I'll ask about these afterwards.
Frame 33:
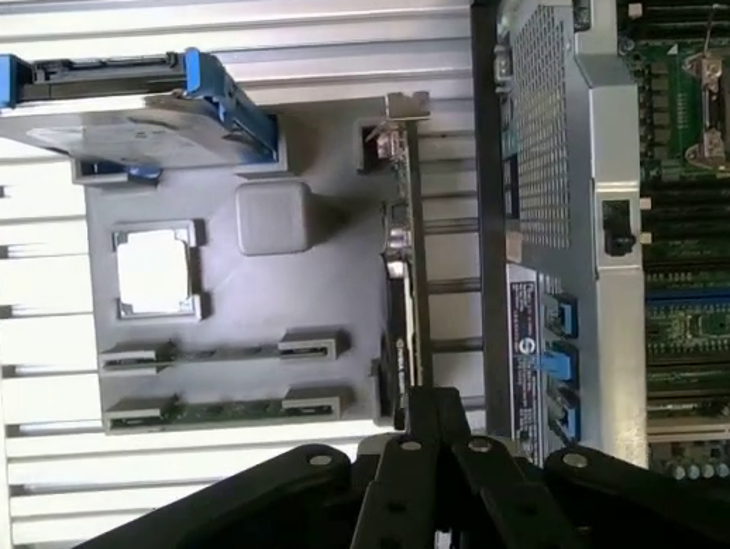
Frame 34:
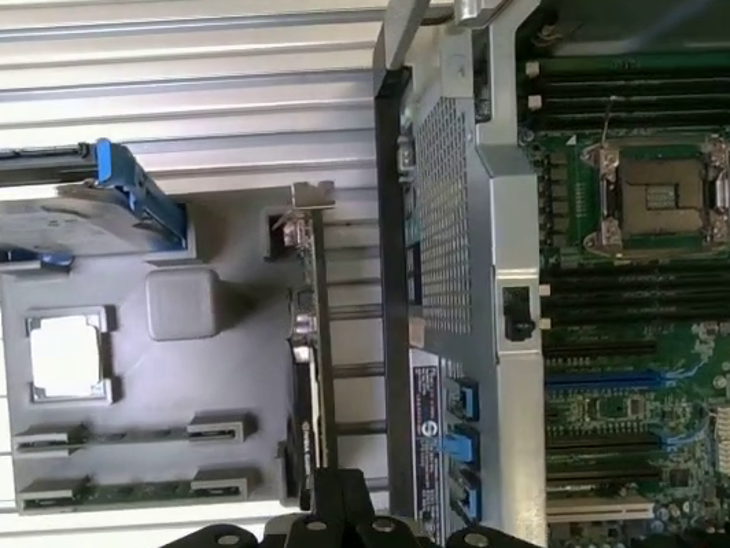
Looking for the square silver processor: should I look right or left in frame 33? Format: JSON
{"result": "left"}
